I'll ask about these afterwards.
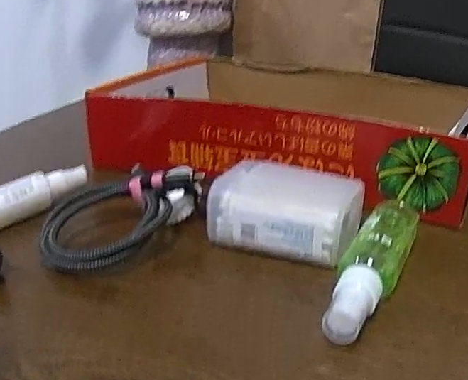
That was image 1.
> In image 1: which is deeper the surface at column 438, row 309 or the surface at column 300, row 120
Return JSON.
{"value": "surface at column 300, row 120"}
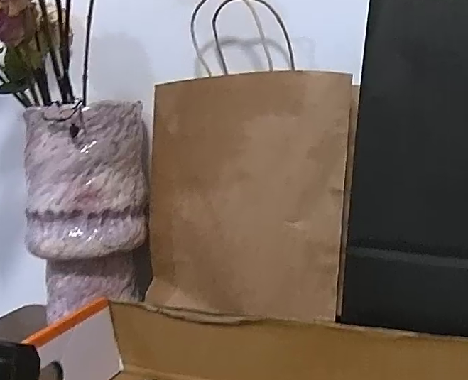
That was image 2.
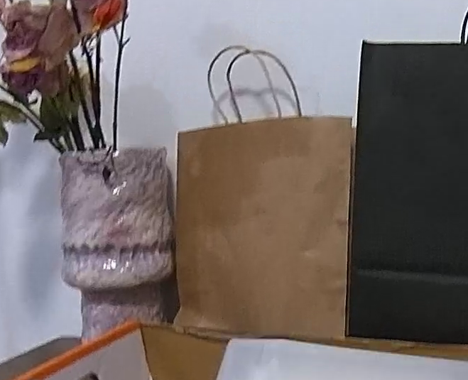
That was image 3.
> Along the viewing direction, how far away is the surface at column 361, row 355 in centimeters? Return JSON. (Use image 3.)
{"value_cm": 13.5}
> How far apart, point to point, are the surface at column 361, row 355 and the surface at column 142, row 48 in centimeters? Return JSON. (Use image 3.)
{"value_cm": 60.9}
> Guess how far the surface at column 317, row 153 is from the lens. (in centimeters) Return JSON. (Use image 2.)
{"value_cm": 45.2}
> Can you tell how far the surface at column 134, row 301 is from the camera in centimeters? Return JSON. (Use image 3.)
{"value_cm": 57.3}
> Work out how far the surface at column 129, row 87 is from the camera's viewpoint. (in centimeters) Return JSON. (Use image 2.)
{"value_cm": 59.6}
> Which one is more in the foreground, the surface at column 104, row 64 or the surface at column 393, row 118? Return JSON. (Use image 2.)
{"value": "surface at column 393, row 118"}
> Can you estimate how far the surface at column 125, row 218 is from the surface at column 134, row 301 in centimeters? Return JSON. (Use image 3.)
{"value_cm": 9.4}
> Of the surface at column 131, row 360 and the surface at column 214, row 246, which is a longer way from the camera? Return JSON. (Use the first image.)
{"value": "surface at column 214, row 246"}
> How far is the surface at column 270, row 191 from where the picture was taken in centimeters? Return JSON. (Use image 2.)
{"value_cm": 46.3}
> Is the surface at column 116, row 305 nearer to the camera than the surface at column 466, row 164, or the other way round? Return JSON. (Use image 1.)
{"value": "surface at column 116, row 305"}
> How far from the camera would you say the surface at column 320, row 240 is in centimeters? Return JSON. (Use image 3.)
{"value_cm": 50.0}
